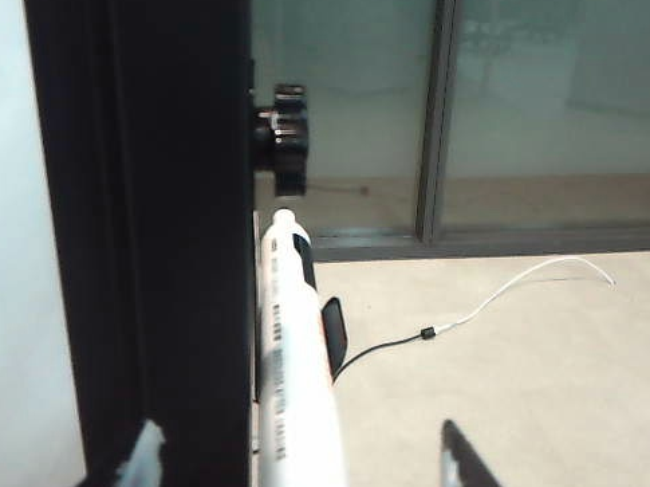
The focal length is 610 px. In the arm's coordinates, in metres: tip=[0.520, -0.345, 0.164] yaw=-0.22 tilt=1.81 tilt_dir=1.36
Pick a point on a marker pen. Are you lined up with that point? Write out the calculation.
Marker pen: pixel (292, 383)
Spot straight below the gripper: (299, 478)
Gap right in the picture ≈ -0.004 m
Gap up in the picture ≈ 0.023 m
Picture right, in the arm's axes = (cos(yaw), sin(yaw)) = (cos(-0.22), sin(-0.22)) = (0.976, -0.218)
Picture up, in the arm's axes = (-sin(yaw), cos(yaw)) = (0.218, 0.976)
Move = gap right × picture right + gap up × picture up = -0.004 × (0.976, -0.218) + 0.023 × (0.218, 0.976) = (0.001, 0.023) m
Goal = tip + move = (0.520, -0.345) + (0.001, 0.023) = (0.521, -0.322) m
Distance to move = √(0.001² + 0.023²) = 0.023 m
Lined up (within 0.02 m)? 0.023 ≥ 0.02, so no
